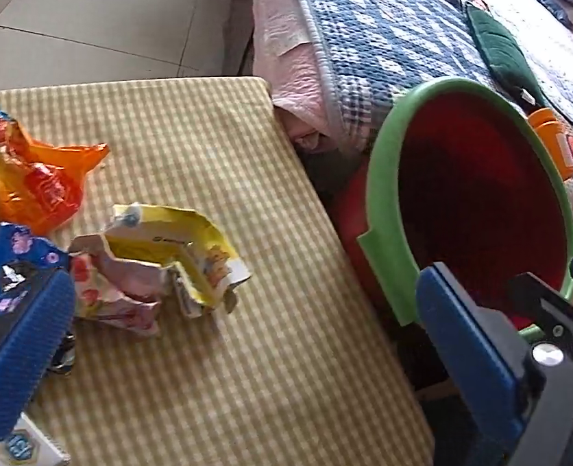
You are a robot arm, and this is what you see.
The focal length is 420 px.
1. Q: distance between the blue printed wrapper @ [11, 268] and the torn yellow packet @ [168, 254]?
It's about 4.4 inches.
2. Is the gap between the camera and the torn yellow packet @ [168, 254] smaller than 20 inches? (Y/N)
Y
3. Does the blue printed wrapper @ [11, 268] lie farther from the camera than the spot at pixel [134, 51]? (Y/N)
N
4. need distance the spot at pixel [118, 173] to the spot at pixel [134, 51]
roughly 34.8 inches
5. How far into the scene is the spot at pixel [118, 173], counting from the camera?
Approximately 13.1 inches.
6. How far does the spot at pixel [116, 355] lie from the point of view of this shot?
About 10.4 inches from the camera.
